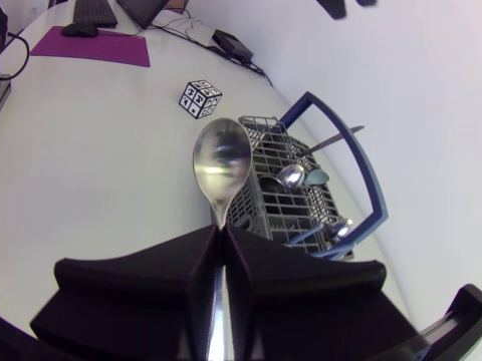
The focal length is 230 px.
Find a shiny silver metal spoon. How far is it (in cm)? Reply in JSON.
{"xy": [219, 160], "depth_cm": 10.3}
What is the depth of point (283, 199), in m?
0.253
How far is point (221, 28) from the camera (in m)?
1.263
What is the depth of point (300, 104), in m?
0.315
